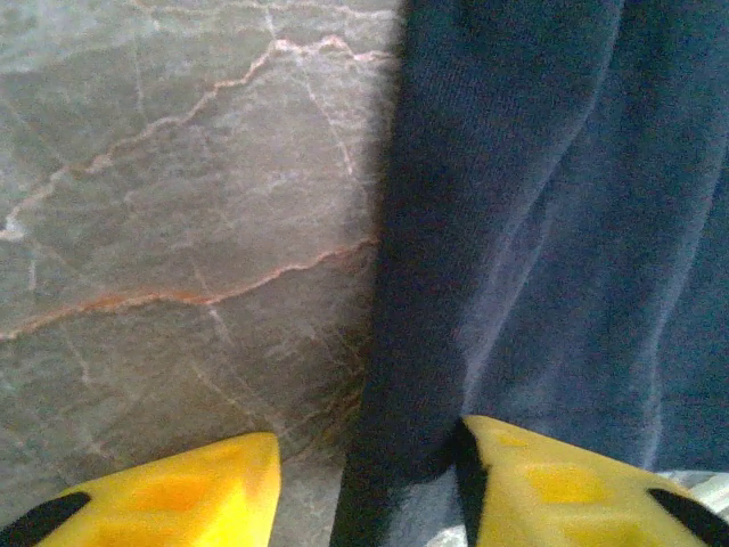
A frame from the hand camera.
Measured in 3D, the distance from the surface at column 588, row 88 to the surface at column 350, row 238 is 2.3 inches.
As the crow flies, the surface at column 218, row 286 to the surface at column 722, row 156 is 5.3 inches.
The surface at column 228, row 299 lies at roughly 3.2 inches from the camera.
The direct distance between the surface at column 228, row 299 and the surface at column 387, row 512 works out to 2.2 inches.
